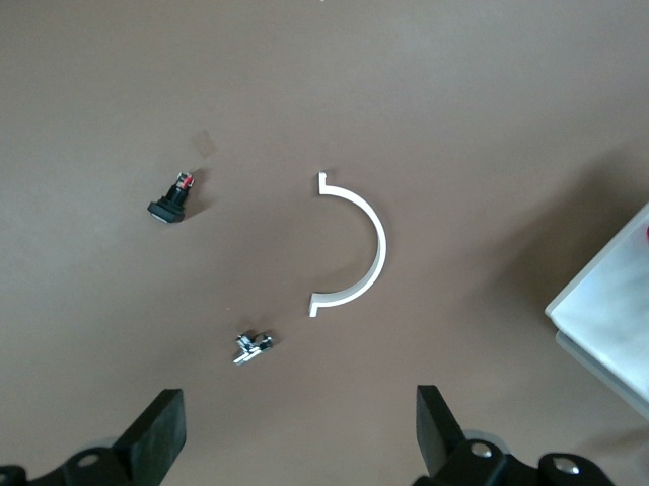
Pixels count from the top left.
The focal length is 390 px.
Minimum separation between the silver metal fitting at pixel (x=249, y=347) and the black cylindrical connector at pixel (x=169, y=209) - 17.7 cm
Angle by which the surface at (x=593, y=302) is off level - 19°
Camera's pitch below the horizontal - 74°
